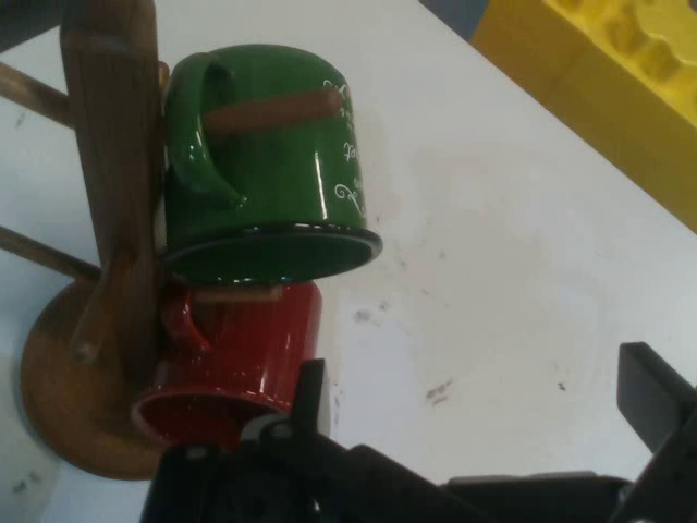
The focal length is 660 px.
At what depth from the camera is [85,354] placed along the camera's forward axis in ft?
0.705

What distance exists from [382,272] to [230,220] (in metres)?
0.307

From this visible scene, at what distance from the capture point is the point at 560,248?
22.84 inches

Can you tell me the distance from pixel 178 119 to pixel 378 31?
0.482 meters

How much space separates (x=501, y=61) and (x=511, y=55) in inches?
0.90

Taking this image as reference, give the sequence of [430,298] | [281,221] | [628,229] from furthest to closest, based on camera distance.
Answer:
[628,229] → [430,298] → [281,221]

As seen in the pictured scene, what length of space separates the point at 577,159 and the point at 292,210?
474 millimetres

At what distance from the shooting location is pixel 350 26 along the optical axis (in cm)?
64.1

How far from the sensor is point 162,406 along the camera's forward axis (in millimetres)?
375

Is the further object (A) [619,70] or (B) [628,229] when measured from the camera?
(A) [619,70]

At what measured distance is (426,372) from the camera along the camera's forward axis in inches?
19.54

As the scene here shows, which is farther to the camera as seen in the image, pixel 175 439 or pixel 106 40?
pixel 175 439

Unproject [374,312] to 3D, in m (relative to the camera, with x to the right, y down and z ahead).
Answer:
(0.019, 0.040, 0.508)

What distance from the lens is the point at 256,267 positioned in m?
0.291

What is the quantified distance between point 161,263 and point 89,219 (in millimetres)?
270

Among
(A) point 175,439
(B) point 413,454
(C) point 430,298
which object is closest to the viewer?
(A) point 175,439

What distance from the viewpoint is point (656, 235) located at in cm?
61.4

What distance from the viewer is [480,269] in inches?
21.66

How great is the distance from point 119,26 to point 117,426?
30.2 centimetres

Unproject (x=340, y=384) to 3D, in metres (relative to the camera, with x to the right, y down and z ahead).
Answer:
(-0.007, 0.089, 0.475)

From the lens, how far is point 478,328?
524 millimetres

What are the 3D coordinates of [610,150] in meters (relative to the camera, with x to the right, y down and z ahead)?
(0.372, -0.157, 0.948)

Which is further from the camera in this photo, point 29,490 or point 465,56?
point 465,56
